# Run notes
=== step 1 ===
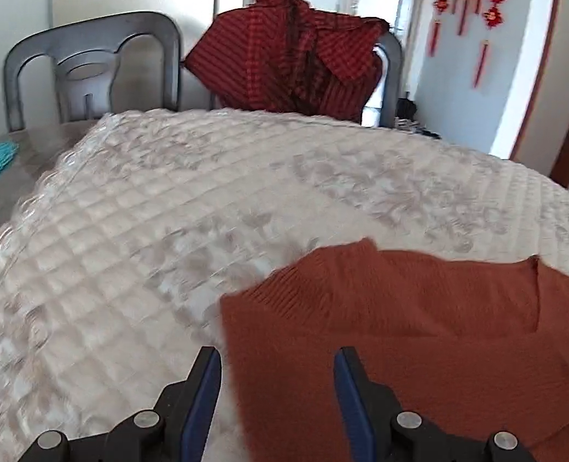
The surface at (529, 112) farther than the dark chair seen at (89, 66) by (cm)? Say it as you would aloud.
One hundred eighteen centimetres

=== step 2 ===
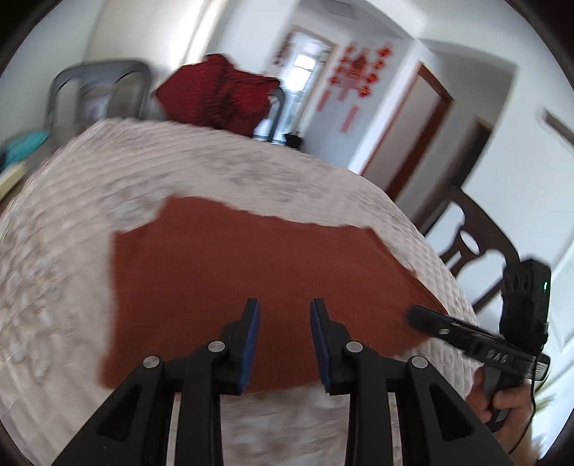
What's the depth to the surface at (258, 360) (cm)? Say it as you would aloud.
Thirteen centimetres

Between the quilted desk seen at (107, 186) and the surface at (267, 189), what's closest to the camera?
The quilted desk seen at (107, 186)

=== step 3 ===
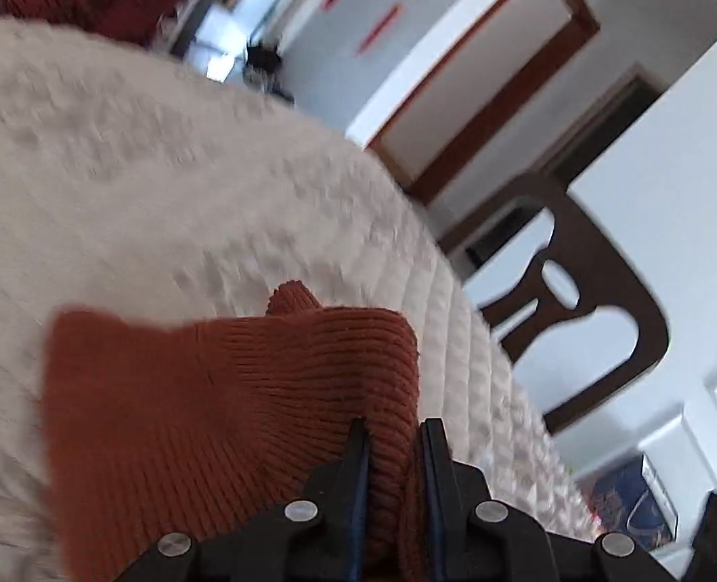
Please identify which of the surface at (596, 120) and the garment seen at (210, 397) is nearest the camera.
The garment seen at (210, 397)

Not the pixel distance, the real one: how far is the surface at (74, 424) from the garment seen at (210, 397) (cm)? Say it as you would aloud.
Six centimetres

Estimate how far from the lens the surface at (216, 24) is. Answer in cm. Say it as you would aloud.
Two hundred eighty-nine centimetres

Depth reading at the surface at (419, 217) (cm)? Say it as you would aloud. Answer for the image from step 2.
Two hundred forty-three centimetres

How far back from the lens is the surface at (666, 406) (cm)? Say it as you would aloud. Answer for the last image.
One hundred two centimetres

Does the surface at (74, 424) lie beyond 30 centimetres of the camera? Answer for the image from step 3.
No

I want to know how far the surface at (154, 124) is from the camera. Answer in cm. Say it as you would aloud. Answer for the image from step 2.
Thirty-seven centimetres

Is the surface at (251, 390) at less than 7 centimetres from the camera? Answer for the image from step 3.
No

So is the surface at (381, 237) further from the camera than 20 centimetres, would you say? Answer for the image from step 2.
Yes

